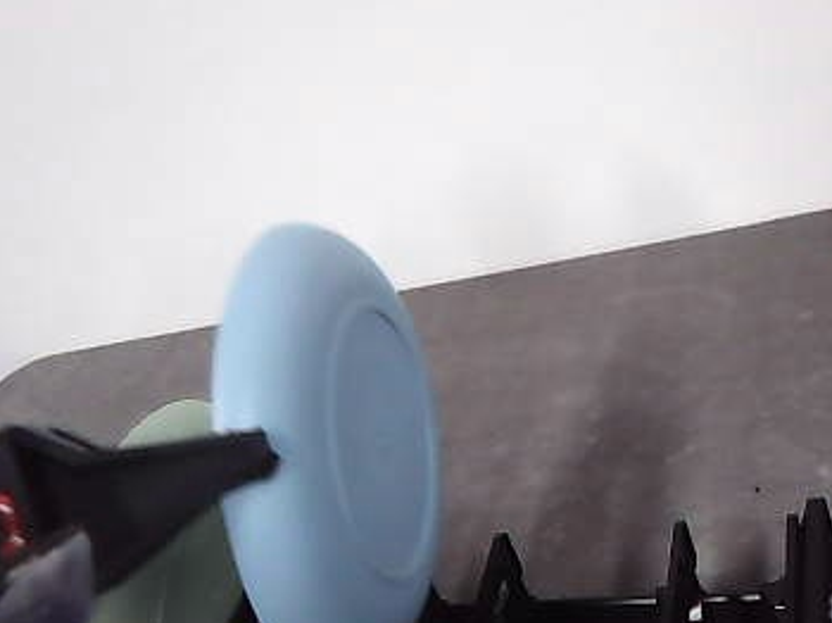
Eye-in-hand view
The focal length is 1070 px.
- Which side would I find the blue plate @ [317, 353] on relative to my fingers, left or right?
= left
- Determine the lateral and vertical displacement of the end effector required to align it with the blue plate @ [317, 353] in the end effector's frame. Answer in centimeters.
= 5.9 to the left, 8.0 down
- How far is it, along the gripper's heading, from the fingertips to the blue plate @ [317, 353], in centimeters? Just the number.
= 27.4
